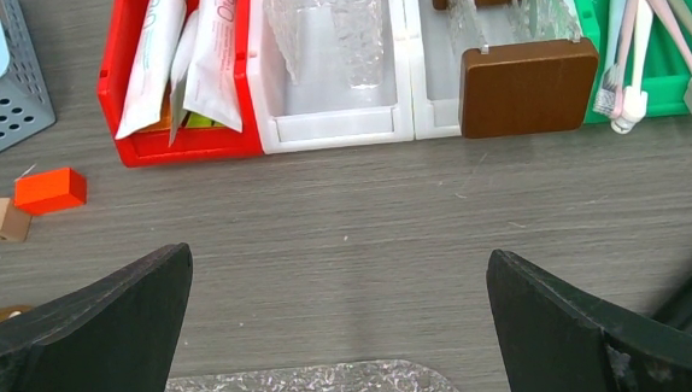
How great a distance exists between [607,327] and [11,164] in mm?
537

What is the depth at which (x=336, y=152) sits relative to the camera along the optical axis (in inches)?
17.39

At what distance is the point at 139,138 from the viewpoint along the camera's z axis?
41.9 centimetres

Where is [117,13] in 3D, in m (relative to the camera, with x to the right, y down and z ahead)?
(-0.189, -0.151, 0.431)

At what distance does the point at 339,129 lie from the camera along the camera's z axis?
1.332ft

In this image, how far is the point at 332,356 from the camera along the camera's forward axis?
37.7 cm

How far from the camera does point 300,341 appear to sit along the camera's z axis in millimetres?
384

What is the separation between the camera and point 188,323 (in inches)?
15.79

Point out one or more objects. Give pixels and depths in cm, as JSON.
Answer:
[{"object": "orange block", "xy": [50, 191], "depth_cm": 43.8}, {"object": "white bin", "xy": [332, 132], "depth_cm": 40.7}, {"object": "toothbrushes", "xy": [640, 45], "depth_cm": 39.4}, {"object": "red bin", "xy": [127, 54], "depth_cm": 42.9}, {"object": "toothpaste tubes", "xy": [216, 54], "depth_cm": 40.8}]

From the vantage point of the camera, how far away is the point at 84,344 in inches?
3.58

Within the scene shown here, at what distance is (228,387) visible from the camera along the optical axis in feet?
1.240

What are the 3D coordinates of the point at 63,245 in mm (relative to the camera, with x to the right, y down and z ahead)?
(-242, 42, 444)

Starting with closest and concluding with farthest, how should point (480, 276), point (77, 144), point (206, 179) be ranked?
point (480, 276) → point (206, 179) → point (77, 144)

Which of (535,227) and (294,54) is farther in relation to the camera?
(294,54)

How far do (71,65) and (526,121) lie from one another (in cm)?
44.2

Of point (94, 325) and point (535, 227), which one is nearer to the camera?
point (94, 325)

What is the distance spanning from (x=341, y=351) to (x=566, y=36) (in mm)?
259

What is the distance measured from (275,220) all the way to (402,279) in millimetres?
113
